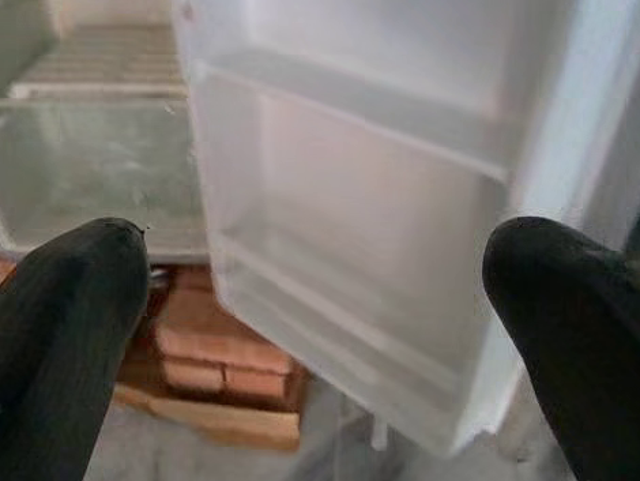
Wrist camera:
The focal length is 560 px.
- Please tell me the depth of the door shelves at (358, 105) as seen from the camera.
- around 0.454m
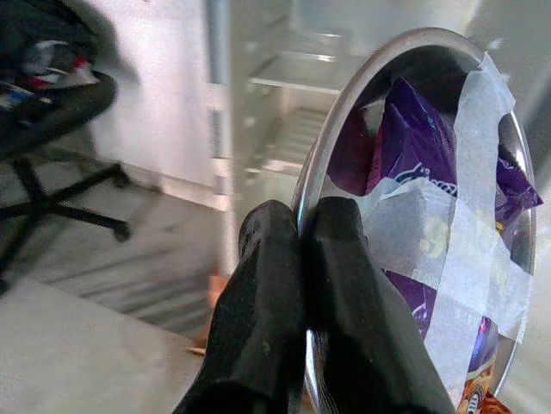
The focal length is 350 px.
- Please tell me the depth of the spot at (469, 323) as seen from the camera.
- around 0.124m
